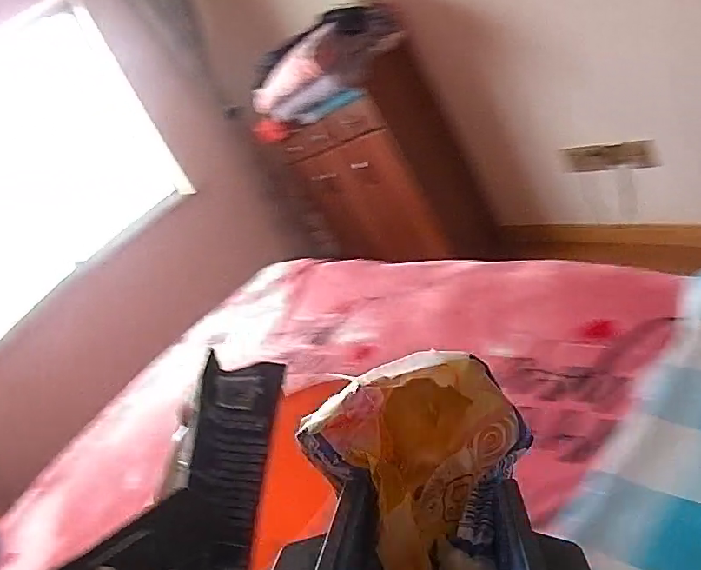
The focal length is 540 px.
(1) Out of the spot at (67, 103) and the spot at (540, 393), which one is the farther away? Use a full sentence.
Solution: As for the spot at (67, 103) and the spot at (540, 393), the farther away is the spot at (67, 103).
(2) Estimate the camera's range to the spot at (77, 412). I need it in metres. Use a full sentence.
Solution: The spot at (77, 412) has a depth from the camera of 2.42 m.
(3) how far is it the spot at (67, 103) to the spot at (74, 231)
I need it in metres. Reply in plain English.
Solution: Straight-line distance, the spot at (67, 103) to the spot at (74, 231): 0.69 m.
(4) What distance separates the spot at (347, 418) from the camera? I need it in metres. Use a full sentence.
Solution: In this image, the depth of the spot at (347, 418) is roughly 0.12 m.
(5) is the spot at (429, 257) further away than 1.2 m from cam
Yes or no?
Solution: yes
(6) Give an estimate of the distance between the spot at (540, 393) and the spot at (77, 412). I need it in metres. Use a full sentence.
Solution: Going straight from the spot at (540, 393) to the spot at (77, 412) covers 2.50 m.
